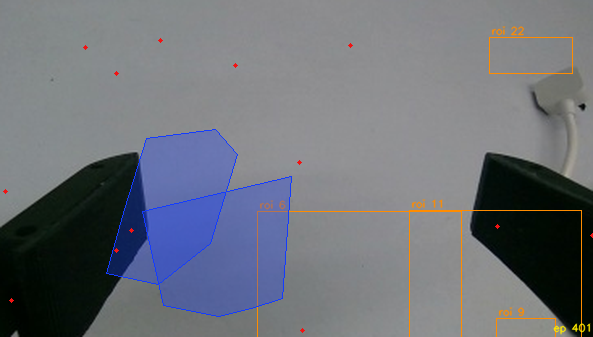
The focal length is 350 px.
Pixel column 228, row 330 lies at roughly 159 mm from the camera.
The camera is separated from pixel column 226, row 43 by 262 mm.
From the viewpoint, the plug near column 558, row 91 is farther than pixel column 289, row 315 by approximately 154 mm.
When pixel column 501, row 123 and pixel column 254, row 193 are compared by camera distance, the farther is pixel column 501, row 123.
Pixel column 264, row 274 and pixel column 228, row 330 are 31 mm apart.
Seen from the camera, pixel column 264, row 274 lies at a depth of 177 mm.
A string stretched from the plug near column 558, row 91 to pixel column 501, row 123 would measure 72 mm.
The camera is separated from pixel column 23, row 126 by 182 mm.
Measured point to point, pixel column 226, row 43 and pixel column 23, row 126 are 143 mm apart.
